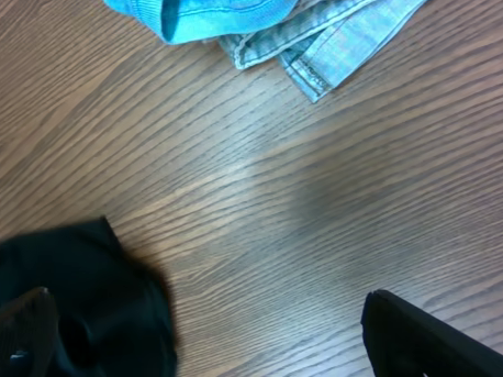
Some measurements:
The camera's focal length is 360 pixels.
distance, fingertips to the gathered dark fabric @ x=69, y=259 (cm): 27.9
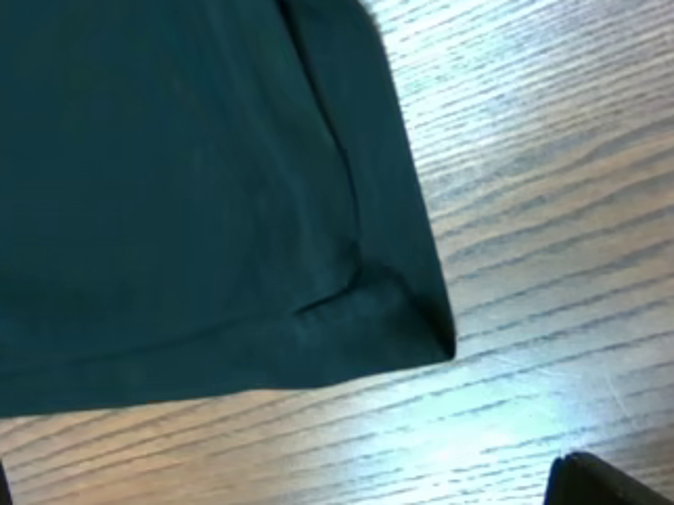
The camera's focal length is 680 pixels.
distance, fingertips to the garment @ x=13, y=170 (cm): 23.7
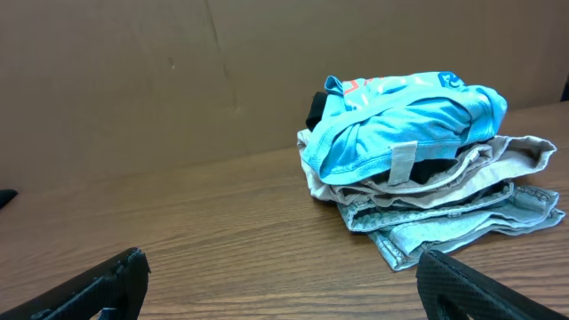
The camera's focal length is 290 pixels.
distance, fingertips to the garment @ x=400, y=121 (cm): 25.1
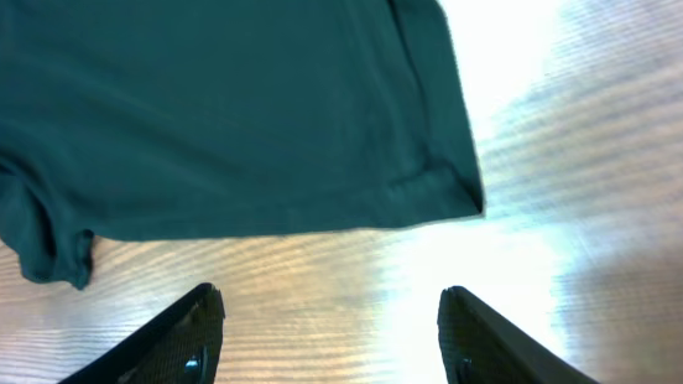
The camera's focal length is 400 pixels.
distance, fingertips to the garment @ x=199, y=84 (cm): 25.9
